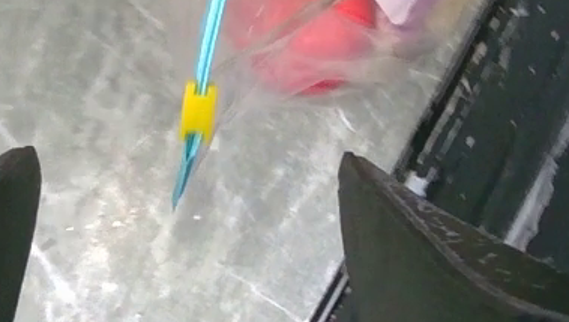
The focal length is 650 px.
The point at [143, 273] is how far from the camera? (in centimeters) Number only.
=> 35.6
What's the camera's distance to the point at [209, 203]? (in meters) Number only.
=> 0.359
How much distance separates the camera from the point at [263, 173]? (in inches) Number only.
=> 14.2
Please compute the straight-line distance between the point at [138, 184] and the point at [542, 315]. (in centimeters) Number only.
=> 30.8
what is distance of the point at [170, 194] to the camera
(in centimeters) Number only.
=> 35.7
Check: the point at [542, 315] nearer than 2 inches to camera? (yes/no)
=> no
